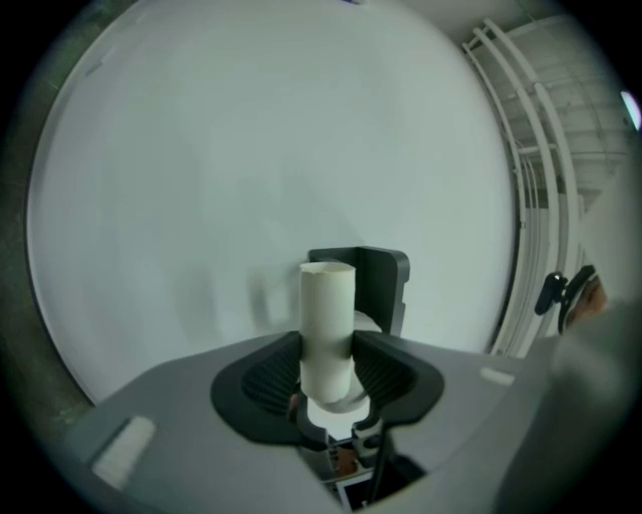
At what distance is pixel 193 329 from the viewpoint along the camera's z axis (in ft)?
0.57

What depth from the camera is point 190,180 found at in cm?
15.5

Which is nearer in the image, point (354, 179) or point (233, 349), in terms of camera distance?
point (233, 349)

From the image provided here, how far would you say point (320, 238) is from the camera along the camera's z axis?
0.682 ft

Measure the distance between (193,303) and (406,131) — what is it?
47.4 cm

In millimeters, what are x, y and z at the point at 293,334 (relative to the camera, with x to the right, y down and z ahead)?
(-20, 56, 100)

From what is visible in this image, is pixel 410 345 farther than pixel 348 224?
No

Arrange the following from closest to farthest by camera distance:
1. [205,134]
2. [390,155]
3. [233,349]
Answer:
1. [233,349]
2. [205,134]
3. [390,155]

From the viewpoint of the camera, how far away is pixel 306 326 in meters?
0.10

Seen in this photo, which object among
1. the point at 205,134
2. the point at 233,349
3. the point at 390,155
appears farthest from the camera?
the point at 390,155

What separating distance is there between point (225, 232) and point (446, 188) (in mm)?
424

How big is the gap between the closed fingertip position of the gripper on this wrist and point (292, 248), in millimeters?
121

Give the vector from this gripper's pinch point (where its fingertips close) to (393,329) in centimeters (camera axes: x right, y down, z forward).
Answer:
(7.6, 3.2, 4.8)

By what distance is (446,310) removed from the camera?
0.950ft

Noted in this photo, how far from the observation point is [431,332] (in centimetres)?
28.3

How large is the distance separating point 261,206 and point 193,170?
116mm

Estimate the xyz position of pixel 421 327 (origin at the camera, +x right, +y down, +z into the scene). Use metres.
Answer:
(0.212, 0.151, 0.271)

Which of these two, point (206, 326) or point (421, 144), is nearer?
point (206, 326)

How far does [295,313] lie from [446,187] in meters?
0.39

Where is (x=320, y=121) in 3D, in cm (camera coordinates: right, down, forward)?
(-0.2, -20.6, 18.6)

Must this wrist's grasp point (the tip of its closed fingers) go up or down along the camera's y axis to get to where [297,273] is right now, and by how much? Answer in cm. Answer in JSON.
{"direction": "up", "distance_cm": 3.0}

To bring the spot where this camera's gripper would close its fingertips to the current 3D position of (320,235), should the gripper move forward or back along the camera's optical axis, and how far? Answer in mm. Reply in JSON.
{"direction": "forward", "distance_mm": 98}

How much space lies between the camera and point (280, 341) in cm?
8.8

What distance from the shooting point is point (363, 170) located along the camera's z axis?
211mm

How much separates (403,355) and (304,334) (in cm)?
6.6

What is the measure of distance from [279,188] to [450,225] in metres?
0.35

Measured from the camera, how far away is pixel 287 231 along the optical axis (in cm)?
19.7
